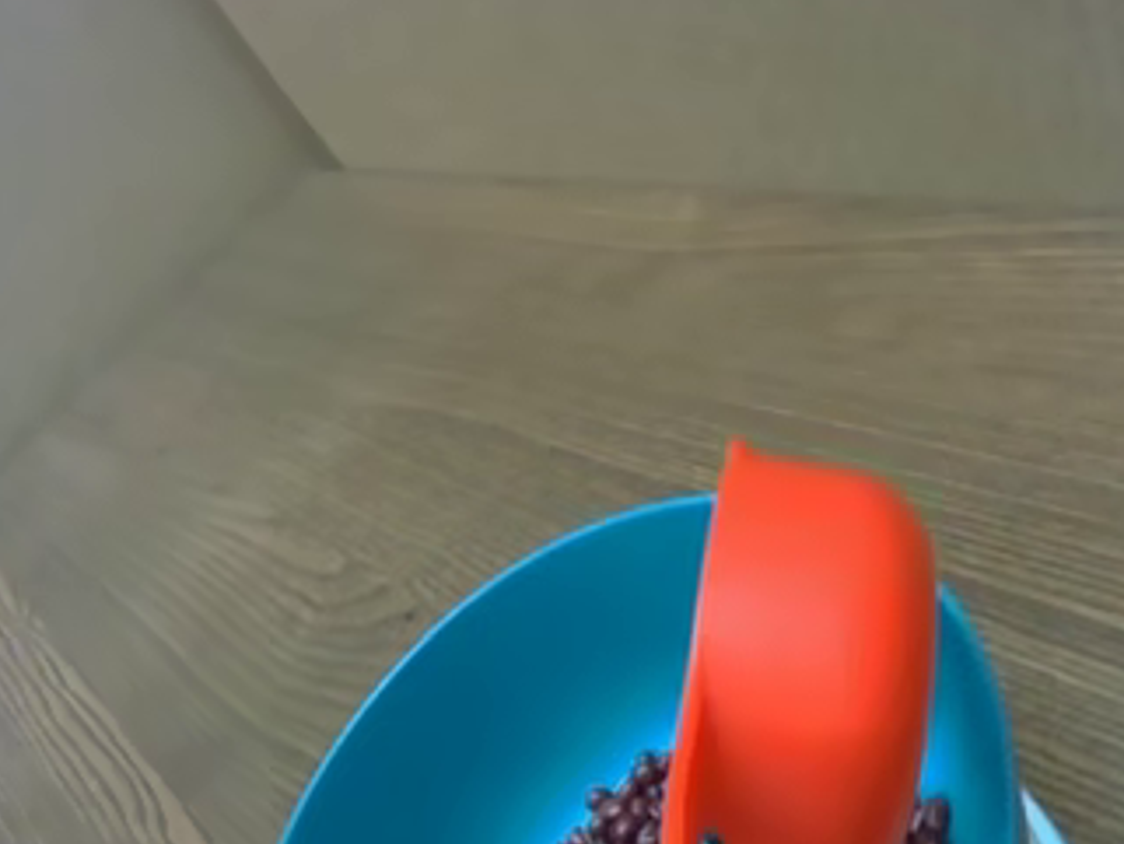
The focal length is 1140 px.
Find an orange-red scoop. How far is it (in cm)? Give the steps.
Position in the image: (814, 611)
Endpoints: (690, 669), (925, 707)
Apparent size = √((925 - 690)² + (707 - 669)²) = 238 px
Real size ≈ 3.1 cm
Depth = focal length × real size / apparent size = 1140 × 3.1 / 238 = 14.8 cm
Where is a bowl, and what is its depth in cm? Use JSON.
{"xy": [519, 712], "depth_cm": 28.9}
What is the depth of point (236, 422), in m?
0.68
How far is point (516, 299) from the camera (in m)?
0.60
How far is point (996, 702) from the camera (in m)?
0.19
